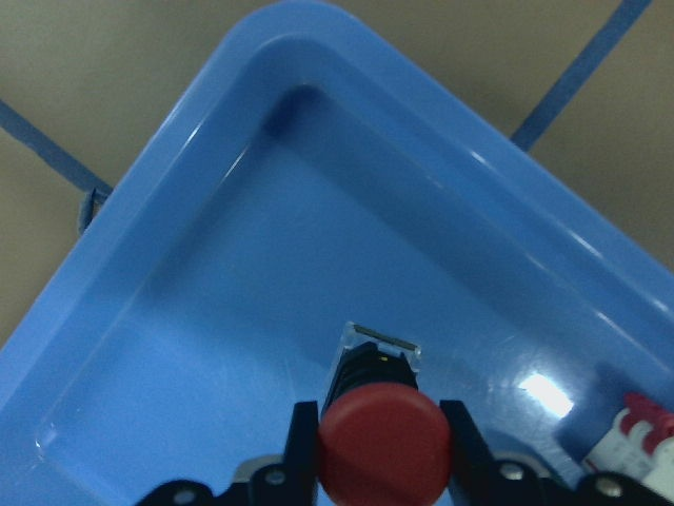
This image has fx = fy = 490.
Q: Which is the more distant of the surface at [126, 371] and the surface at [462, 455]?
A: The farther one is the surface at [126, 371].
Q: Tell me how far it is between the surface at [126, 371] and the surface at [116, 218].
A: ~7.7 cm
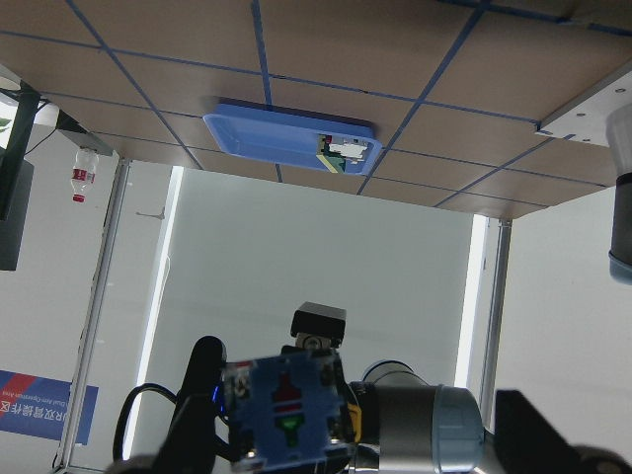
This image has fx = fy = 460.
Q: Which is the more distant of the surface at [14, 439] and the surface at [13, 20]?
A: The farther one is the surface at [14, 439].
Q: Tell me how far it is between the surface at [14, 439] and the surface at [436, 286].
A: ~234.6 cm
